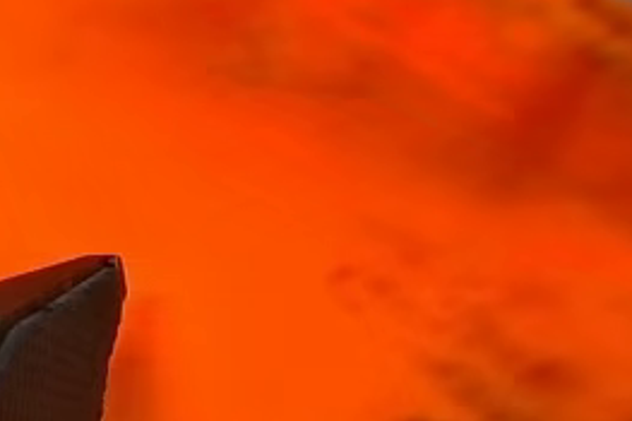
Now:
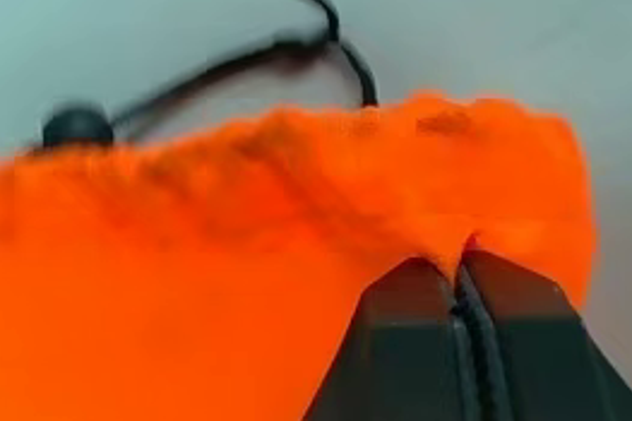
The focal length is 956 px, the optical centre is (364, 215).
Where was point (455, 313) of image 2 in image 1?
on the gripper
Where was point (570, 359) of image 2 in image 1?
on the gripper
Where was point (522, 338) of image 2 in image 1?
on the gripper
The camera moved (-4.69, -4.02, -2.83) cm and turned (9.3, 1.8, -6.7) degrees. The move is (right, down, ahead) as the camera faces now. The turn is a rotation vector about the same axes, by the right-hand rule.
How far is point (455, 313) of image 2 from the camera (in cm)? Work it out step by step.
Same point in image 1: it moves with the camera, so can't triangulate
Depth: about 8.1 cm
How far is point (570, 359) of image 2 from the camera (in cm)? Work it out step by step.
Same point in image 1: it moves with the camera, so can't triangulate
Depth: about 7.2 cm
